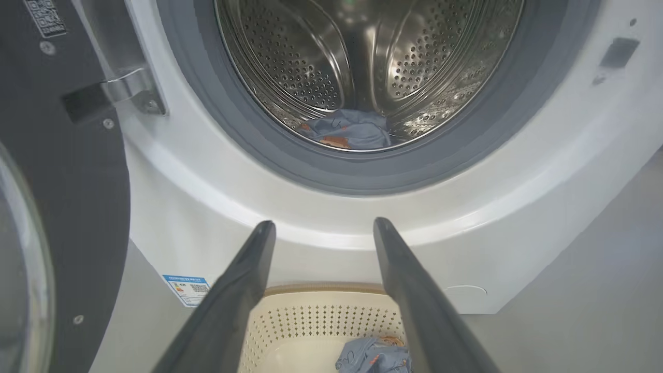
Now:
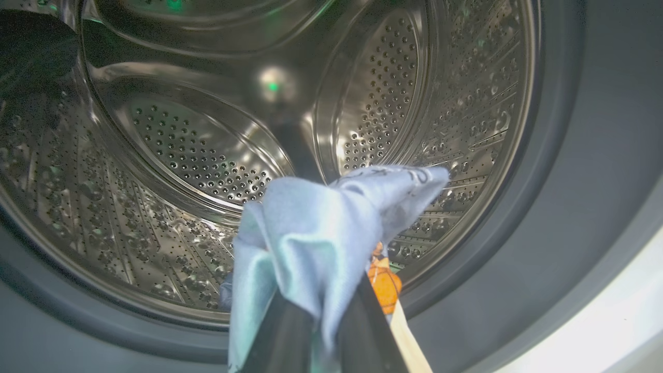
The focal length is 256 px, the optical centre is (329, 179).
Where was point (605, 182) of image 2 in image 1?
[546, 30]
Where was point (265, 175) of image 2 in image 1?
[327, 76]
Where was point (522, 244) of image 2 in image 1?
[500, 90]
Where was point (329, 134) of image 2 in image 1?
[386, 47]
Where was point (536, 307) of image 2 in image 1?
[496, 118]
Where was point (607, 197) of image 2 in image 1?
[545, 39]
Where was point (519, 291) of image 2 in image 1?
[489, 114]
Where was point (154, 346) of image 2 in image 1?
[263, 120]
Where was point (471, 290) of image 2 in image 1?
[462, 125]
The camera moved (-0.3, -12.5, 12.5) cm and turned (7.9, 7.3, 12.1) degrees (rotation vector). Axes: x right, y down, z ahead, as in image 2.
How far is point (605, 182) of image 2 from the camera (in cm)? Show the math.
Same point in image 1: (546, 30)
Lens distortion: too large to triangulate
Depth by eye: about 11.0 cm
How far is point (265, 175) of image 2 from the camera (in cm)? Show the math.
Same point in image 1: (327, 76)
Lens distortion: small
Without the rotation = (327, 76) rotated by (-7.9, -7.3, -12.1) degrees = (278, 120)
Disparity in y = 120 - 175 = -55 px
Pixels from centre = 120 - 179 = -59 px
Depth = (focal length * move down - pixels from centre * move ahead) / disparity = (256 * (-12.5) - (-59) * 12.5) / (-55) = (-3200 - (-737.5)) / (-55) = -2462.5 / (-55) = 44.8 cm
